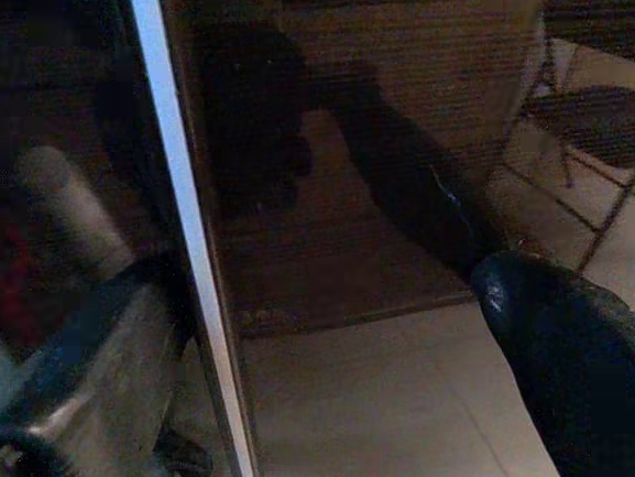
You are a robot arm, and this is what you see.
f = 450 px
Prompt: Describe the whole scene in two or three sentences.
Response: A dark, glossy panel with a brownish tint fills much of the view, and a pale vertical strip runs down its left side. A dark gripper finger reaches in from the right and is mirrored in the shiny surface, while a worn, grayish part with dark edges sits at the lower left. Light floor tiles and a folding-style chair also show in the dim scene.

Prompt: Let me know the depth of the point at [195, 295].
Response: about 7.4 centimetres

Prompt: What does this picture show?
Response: It shows a dim close-up of gripper parts in front of a dark, reflective panel with a pale strip along it.

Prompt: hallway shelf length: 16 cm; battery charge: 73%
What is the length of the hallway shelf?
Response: The hallway shelf is 16 cm long.

